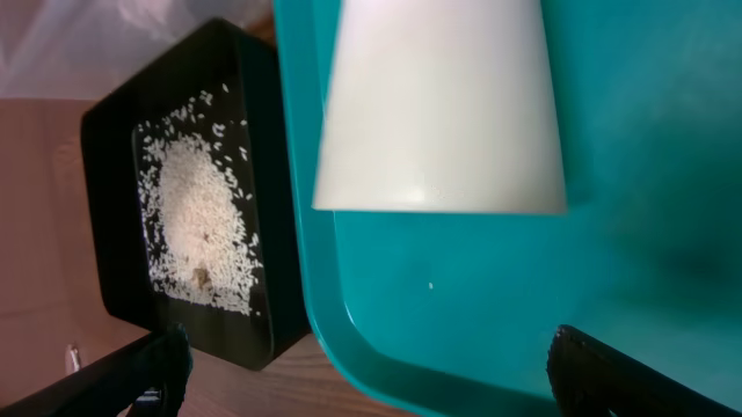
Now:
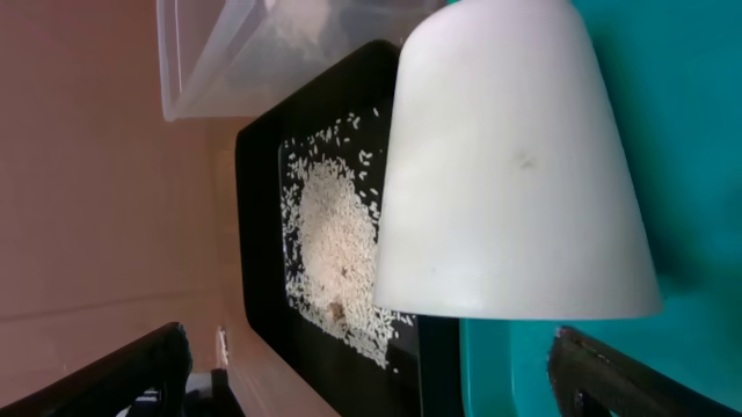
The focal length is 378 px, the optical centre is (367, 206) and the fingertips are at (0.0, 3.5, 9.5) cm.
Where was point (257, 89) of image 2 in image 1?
[106, 72]
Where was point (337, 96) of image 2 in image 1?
[189, 75]
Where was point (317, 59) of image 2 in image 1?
[165, 39]
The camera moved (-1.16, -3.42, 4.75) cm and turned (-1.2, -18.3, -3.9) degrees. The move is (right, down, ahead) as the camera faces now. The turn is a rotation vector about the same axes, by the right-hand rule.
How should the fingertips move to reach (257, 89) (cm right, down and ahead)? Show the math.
Same point in image 1: (106, 72)
Lens distortion: small, but the point shifts too little to triangulate reliably
Depth ≈ 26.4 cm
Right of the camera = (x − centre x) × depth / focal length = (257 − 367) × 26.4 / 378 = -7.7 cm
Down from the camera = (y − centre y) × depth / focal length = (89 − 206) × 26.4 / 378 = -8.2 cm
Offset = (right, down, depth) − fingertips = (-7.7, -8.2, 26.4) − (0.0, 3.5, 9.5) = (-7.7, -11.7, 16.9) cm
Is that point where the fingertips would close? no
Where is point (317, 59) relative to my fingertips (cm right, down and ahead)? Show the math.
Same point in image 1: (165, 39)
Lens distortion: small, but the point shifts too little to triangulate reliably
Depth ≈ 21.6 cm
Right of the camera = (x − centre x) × depth / focal length = (317 − 367) × 21.6 / 378 = -2.9 cm
Down from the camera = (y − centre y) × depth / focal length = (59 − 206) × 21.6 / 378 = -8.4 cm
Offset = (right, down, depth) − fingertips = (-2.9, -8.4, 21.6) − (0.0, 3.5, 9.5) = (-2.9, -11.9, 12.1) cm
Is that point where the fingertips would close? no
